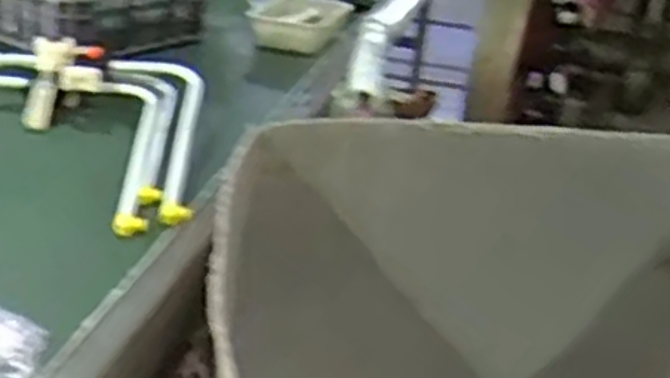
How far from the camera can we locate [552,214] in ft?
5.424

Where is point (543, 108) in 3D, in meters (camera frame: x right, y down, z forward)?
(0.404, -0.156, 1.864)

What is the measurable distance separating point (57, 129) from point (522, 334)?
3.372ft

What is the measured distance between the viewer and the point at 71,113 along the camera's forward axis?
67.15 inches

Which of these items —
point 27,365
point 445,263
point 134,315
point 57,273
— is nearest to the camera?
point 27,365

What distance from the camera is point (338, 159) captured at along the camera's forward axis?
160.4 centimetres

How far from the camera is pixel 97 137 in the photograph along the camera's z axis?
5.398 ft

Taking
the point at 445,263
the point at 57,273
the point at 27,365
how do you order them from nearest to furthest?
the point at 27,365 → the point at 57,273 → the point at 445,263

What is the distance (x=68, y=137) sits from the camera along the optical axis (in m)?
1.637

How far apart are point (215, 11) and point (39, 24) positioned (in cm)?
50.5

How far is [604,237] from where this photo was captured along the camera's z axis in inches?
65.83

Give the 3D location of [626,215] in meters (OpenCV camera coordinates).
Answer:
(0.484, 0.045, 1.610)

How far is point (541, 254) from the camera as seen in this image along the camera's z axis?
175.2 centimetres

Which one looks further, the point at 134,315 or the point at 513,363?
the point at 513,363

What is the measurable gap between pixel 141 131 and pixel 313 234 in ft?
1.330

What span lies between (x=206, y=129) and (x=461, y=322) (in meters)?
0.708

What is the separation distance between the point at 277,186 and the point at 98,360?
489 millimetres

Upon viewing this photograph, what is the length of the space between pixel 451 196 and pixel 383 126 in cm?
24.1

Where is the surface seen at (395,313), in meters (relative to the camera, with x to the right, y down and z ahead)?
(0.104, 0.218, 1.635)

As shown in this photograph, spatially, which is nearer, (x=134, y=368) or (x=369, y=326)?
(x=134, y=368)

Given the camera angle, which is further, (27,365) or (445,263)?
(445,263)

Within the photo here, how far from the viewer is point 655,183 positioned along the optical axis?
1523 millimetres

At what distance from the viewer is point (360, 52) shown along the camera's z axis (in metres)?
2.487
